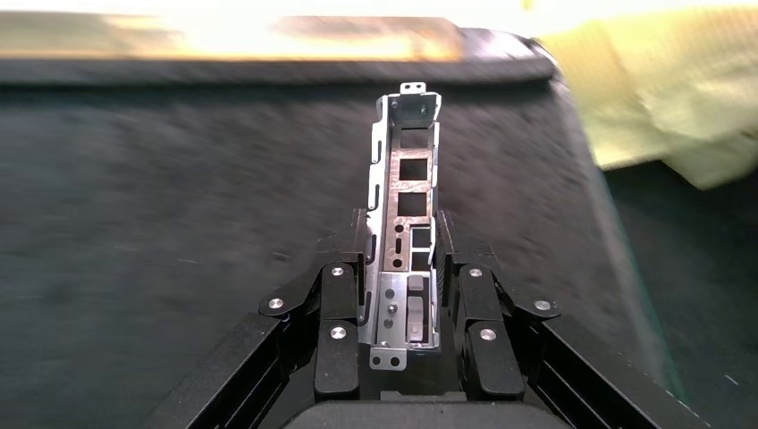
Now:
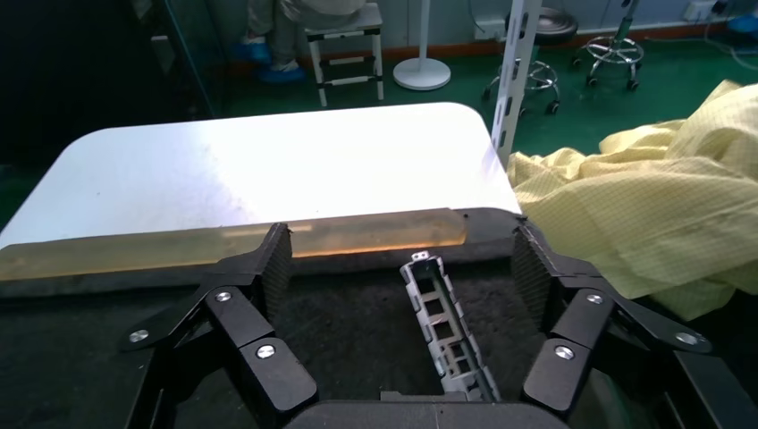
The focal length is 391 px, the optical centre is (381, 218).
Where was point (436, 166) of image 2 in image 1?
out of view
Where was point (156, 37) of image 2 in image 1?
out of view
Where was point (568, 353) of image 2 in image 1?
on the gripper
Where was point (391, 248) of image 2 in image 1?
[355, 58]
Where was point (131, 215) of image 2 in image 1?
out of view
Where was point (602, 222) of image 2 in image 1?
[626, 58]
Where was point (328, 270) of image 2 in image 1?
[263, 79]
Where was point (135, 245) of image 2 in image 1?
out of view
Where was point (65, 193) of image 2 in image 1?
out of view
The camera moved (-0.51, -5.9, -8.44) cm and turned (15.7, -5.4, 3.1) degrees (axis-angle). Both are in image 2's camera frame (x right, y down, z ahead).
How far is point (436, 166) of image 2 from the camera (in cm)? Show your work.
Same point in image 1: out of view, so can't triangulate
Depth by eye ≈ 47.9 cm
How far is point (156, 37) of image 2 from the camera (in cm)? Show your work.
Same point in image 1: out of view, so can't triangulate
Depth by eye ≈ 155.4 cm
